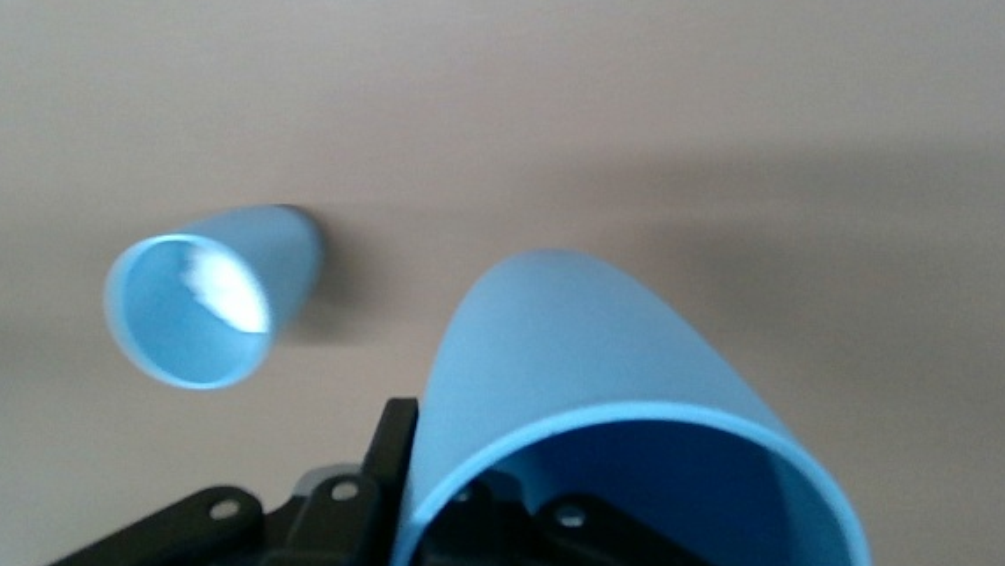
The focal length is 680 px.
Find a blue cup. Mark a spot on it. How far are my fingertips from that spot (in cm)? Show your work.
Where the fingertips would meet: pixel (425, 442), depth ≈ 16.4 cm
Blue cup: pixel (202, 296), depth ≈ 38.8 cm
Forward = object depth − fingertip depth = 38.8 − 16.4 = 22.4 cm
Right of the fingertips ≈ -14.2 cm
Down from the fingertips ≈ -0.1 cm
Straight-line distance = √(forward² + right² + down²) = √(22.4² + (-14.2)² + (-0.1)²) = 26.5 cm
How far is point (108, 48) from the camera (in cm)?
40.3
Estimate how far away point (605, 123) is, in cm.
37.7
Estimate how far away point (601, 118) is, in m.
0.377
